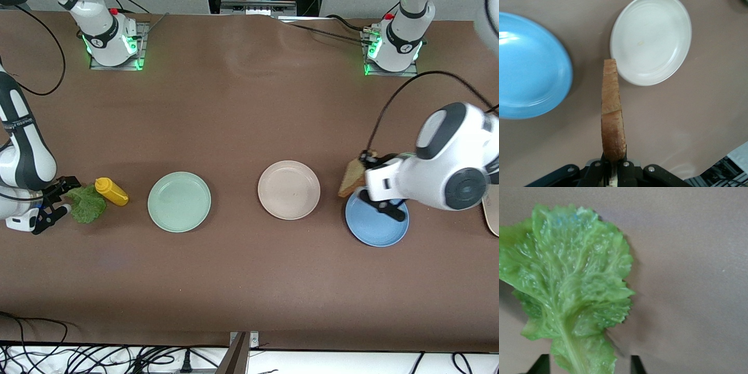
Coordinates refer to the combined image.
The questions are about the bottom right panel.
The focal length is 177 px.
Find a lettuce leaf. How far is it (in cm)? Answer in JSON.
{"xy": [572, 302], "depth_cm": 12.9}
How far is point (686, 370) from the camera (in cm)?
15.2
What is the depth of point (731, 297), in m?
0.119
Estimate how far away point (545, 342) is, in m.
0.187
